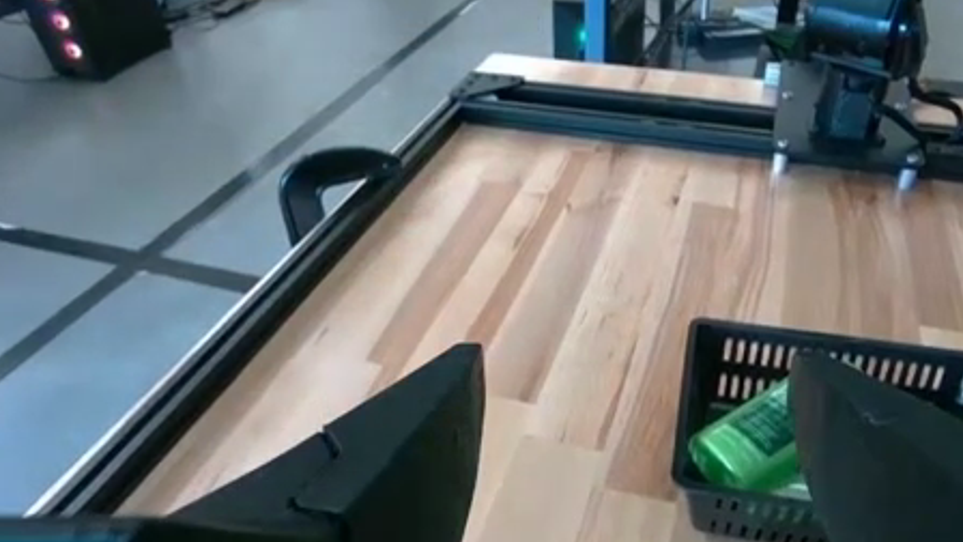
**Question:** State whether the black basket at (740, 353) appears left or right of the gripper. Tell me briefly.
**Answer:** For the black basket, it's right.

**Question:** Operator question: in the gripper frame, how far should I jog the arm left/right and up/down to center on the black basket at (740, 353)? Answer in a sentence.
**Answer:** It's 8.0 cm to the right and 12.0 cm down in the gripper's frame.

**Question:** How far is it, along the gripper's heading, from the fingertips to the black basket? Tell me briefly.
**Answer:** Approx. 25.2 cm.

